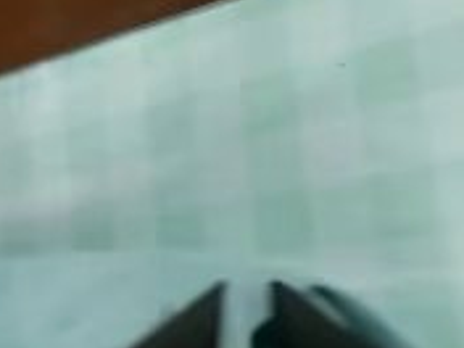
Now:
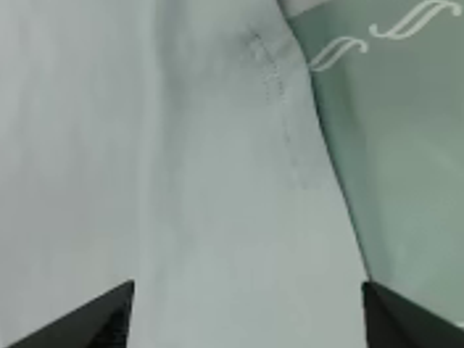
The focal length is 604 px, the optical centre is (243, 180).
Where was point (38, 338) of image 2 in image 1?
on the gripper
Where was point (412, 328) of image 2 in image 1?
on the gripper
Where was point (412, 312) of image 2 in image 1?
on the gripper
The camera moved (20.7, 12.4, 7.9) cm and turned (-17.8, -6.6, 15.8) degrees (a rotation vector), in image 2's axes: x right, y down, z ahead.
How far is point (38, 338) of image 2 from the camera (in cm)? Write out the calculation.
Same point in image 1: it moves with the camera, so can't triangulate
Depth by eye ≈ 14.6 cm
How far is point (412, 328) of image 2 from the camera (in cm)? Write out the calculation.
Same point in image 1: it moves with the camera, so can't triangulate
Depth by eye ≈ 15.6 cm
